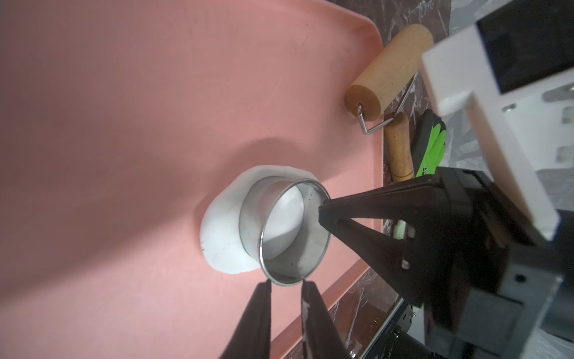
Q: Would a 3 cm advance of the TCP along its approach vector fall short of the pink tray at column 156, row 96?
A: Yes
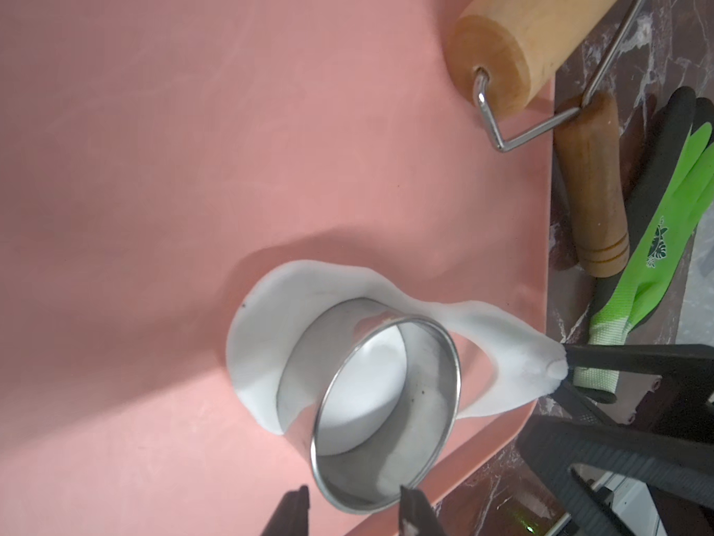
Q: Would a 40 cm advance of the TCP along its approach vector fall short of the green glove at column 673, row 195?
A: No
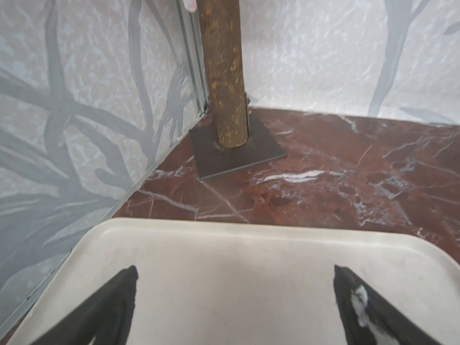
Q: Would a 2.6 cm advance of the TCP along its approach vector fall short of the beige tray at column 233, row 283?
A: Yes
